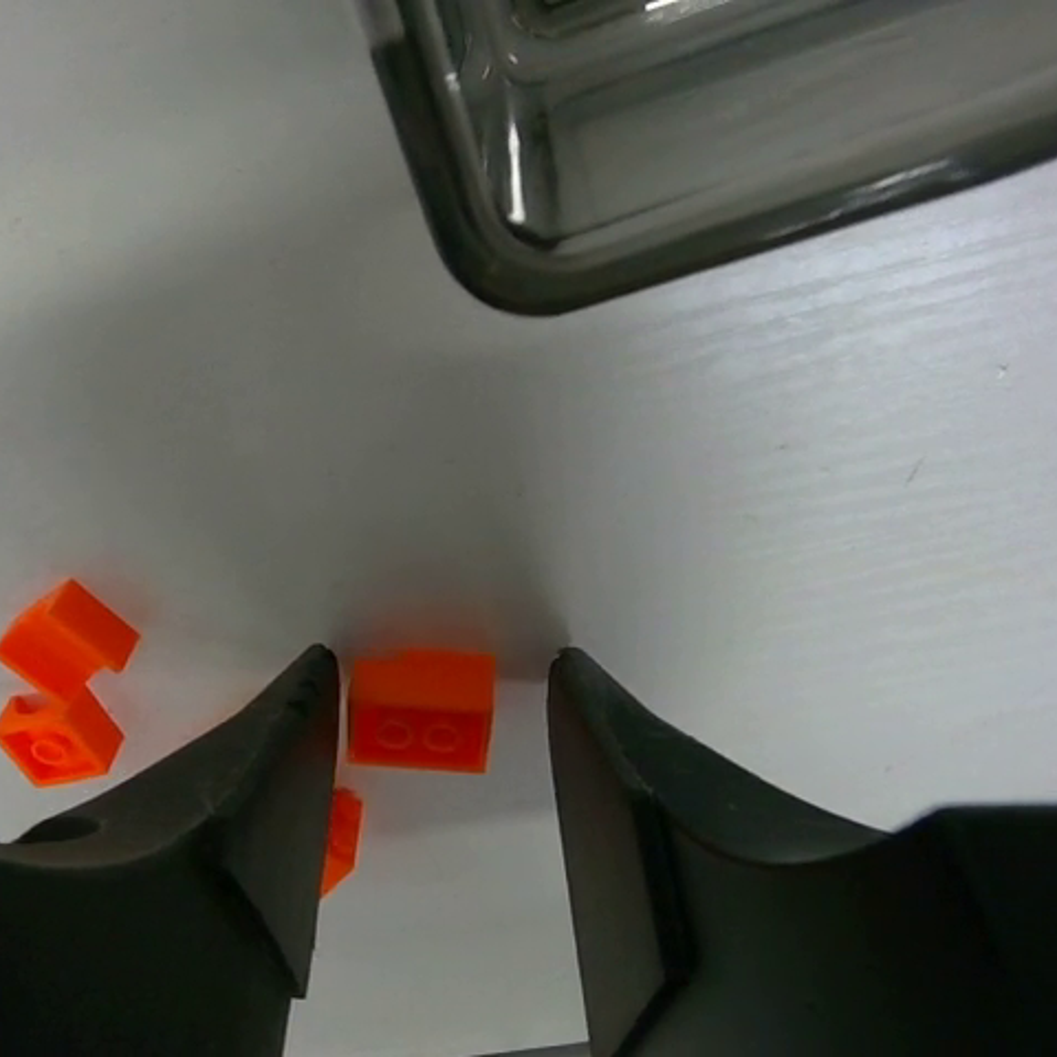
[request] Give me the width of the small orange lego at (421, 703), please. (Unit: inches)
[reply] 0.9
